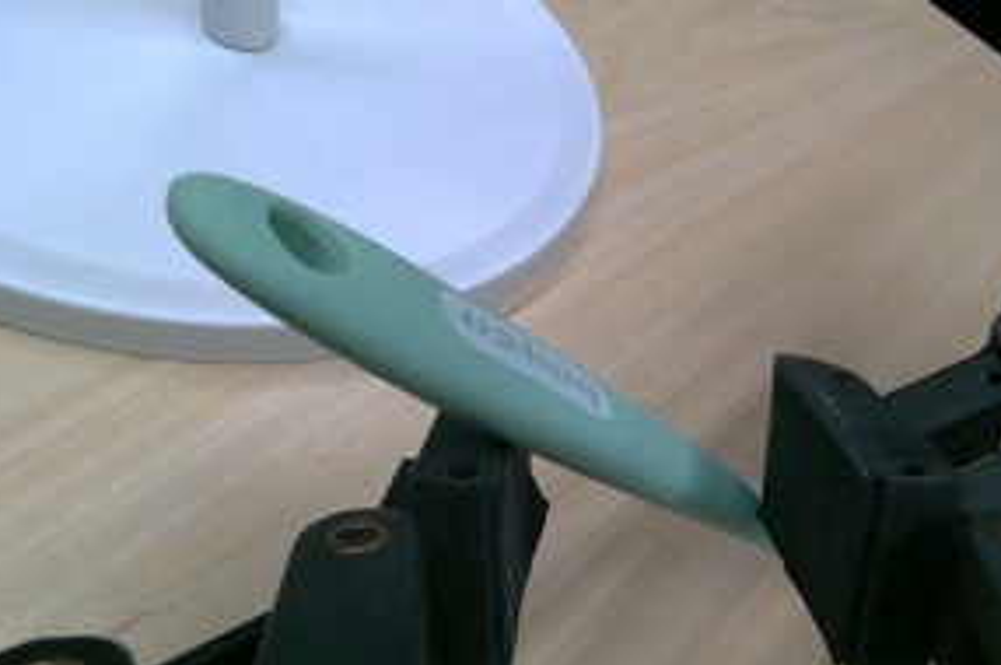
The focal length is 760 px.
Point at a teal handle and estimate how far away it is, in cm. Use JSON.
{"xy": [348, 292], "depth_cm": 7.3}
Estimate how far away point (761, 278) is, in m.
0.240
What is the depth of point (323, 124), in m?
0.197
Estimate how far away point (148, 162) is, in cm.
17.1
